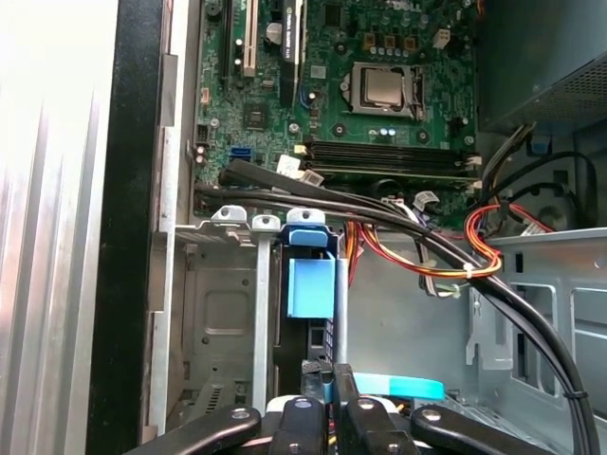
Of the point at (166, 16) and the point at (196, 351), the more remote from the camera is the point at (196, 351).
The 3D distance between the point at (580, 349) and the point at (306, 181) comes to 19.4 cm.
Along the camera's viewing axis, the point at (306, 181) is 25.4 cm out.
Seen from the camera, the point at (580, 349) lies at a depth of 21.8 cm.
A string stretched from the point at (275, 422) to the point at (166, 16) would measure 15.9 cm.
